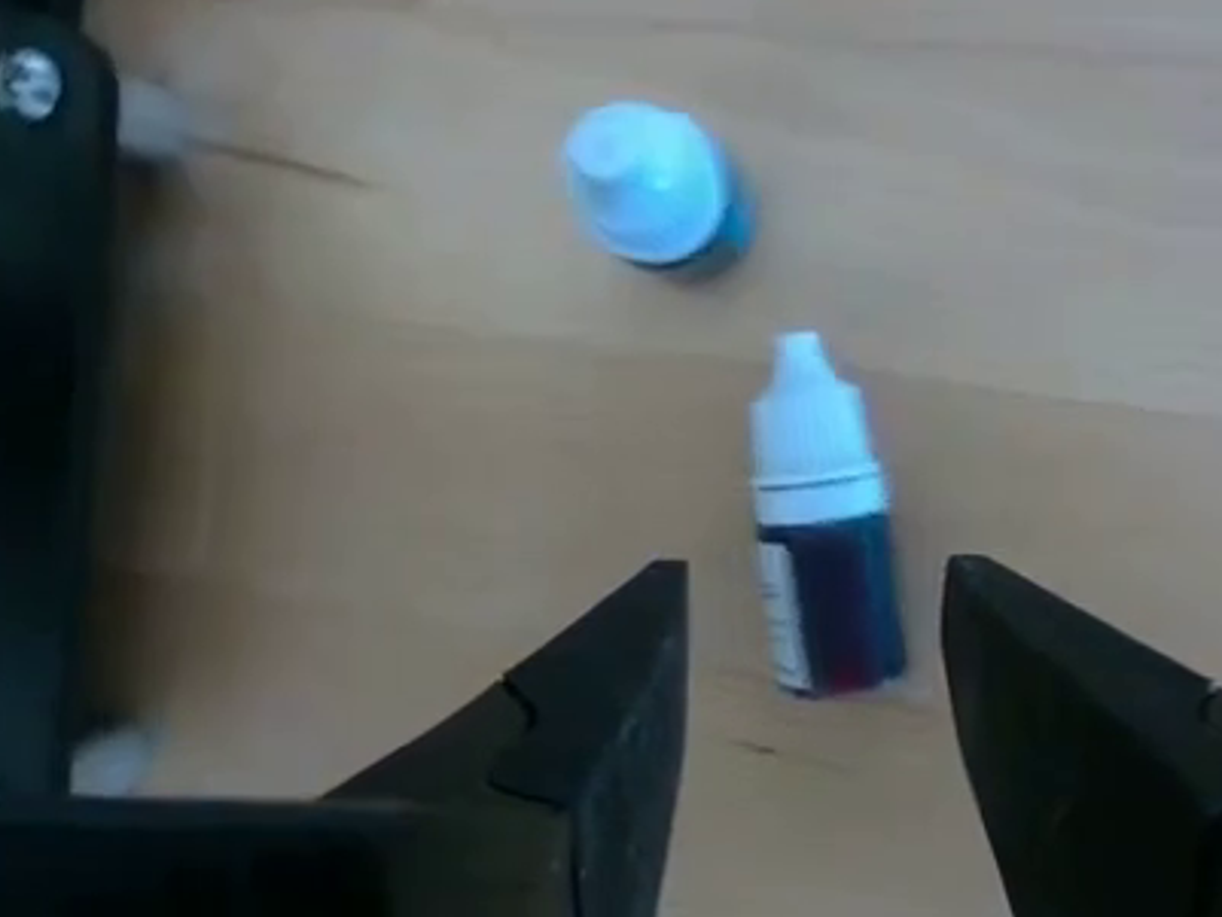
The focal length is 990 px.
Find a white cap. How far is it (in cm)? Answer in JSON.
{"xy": [644, 156], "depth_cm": 10.6}
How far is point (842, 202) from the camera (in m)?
0.140
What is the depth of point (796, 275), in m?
0.142
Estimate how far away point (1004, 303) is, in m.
0.138
